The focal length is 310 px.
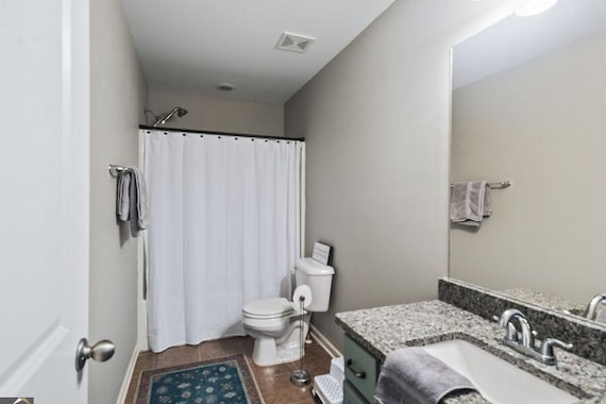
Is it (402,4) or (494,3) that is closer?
(494,3)

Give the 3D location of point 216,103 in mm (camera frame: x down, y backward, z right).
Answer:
(-1142, -3552, -1002)

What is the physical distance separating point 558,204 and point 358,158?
4.17ft

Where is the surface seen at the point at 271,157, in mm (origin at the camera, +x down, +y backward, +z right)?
(-442, -3058, -311)

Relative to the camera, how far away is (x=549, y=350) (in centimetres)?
91

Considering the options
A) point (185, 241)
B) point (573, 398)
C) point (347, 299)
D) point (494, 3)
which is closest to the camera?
point (573, 398)

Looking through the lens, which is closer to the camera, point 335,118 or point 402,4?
point 402,4

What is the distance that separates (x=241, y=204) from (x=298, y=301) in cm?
108

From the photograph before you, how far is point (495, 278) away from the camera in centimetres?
124

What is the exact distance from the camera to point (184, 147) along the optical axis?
2.78 m

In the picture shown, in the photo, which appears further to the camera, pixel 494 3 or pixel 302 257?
pixel 302 257

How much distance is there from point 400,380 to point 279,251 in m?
2.29

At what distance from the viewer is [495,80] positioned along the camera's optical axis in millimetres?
1253

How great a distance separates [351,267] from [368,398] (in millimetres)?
1229

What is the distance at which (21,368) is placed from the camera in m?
0.52

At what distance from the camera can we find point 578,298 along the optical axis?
99cm

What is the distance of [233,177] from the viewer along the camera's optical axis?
9.65ft

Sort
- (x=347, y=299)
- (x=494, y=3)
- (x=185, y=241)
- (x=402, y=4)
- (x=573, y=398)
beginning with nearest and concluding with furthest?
(x=573, y=398), (x=494, y=3), (x=402, y=4), (x=347, y=299), (x=185, y=241)

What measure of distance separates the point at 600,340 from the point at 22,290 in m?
1.39

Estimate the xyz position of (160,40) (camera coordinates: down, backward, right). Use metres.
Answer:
(-1.20, -2.27, -1.06)

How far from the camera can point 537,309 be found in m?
1.06

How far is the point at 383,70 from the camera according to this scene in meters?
1.91

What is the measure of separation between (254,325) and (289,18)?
7.10 feet
